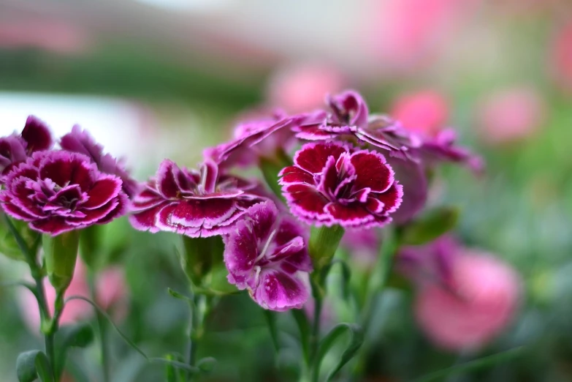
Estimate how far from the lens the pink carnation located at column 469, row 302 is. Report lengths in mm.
368 mm
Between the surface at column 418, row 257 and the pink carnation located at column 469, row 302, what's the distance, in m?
0.05 m
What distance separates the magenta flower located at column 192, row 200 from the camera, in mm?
227 mm
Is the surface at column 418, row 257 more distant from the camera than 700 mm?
no
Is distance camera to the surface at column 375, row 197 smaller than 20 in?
yes
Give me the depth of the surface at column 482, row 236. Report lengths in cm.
47 cm
